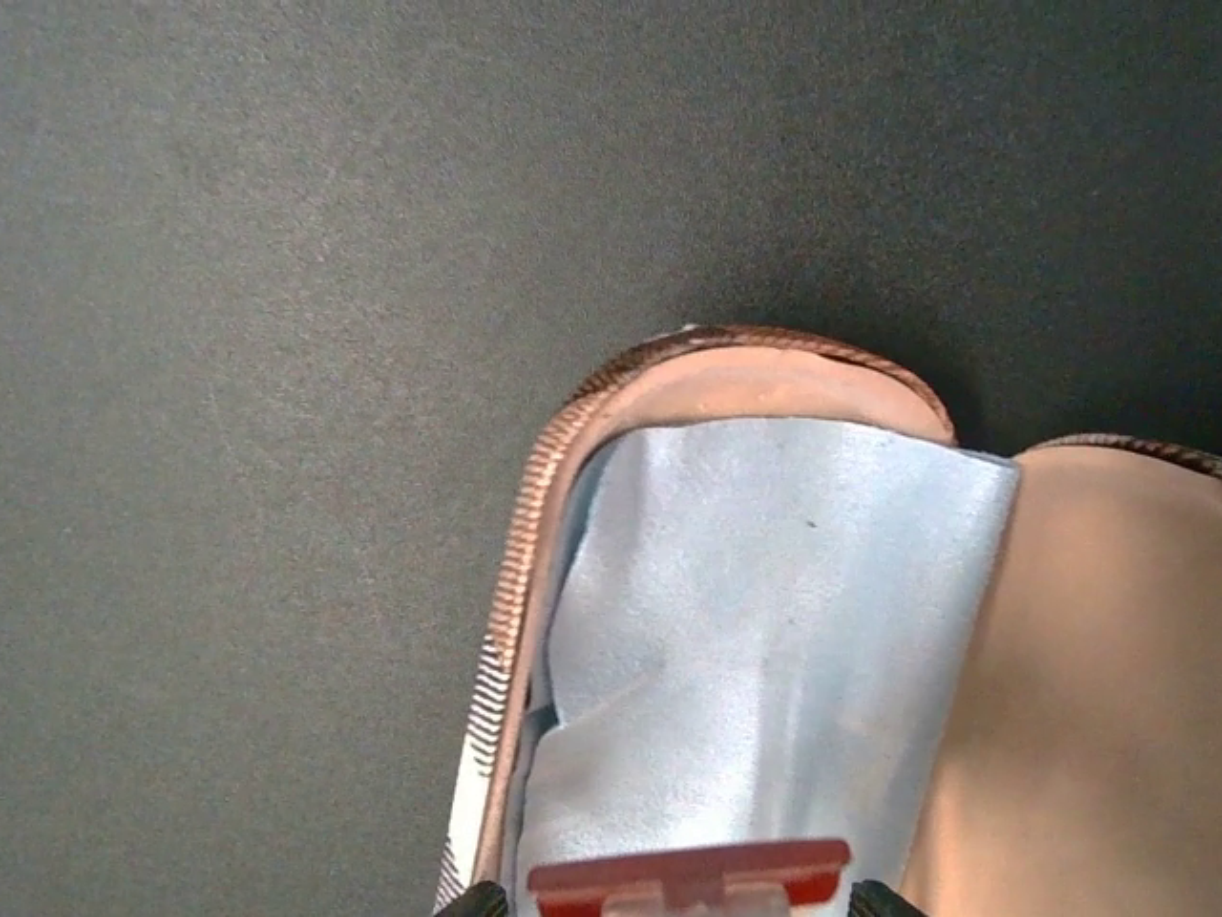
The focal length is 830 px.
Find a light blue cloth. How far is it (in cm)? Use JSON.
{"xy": [789, 539], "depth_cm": 10.3}
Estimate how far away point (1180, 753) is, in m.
0.089
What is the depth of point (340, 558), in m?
0.135
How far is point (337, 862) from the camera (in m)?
0.153
